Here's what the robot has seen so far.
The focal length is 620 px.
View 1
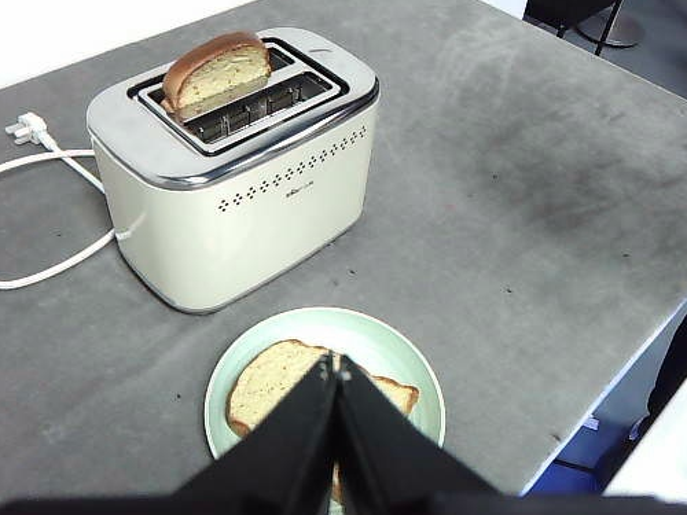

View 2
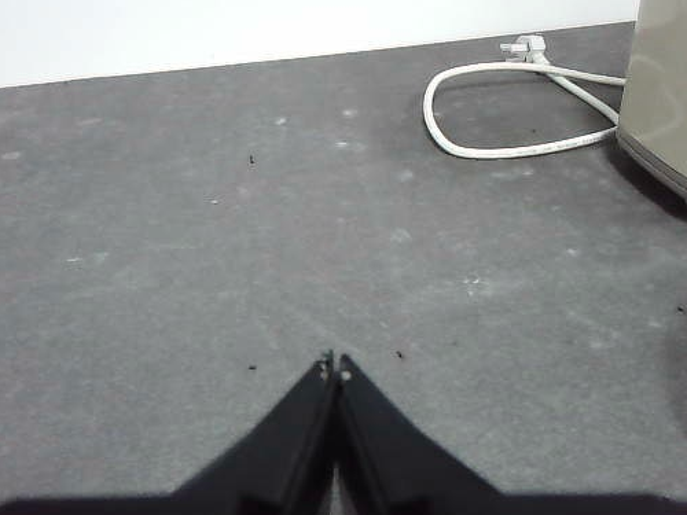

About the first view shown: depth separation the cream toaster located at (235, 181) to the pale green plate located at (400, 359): 9 cm.
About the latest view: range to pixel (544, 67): 61 cm.
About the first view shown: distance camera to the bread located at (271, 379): 53 cm.
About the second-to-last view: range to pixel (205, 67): 50 cm.
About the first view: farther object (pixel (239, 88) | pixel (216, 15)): Pixel (216, 15).
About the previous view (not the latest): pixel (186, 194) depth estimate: 47 cm.
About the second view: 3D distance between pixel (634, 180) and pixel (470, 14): 39 cm.
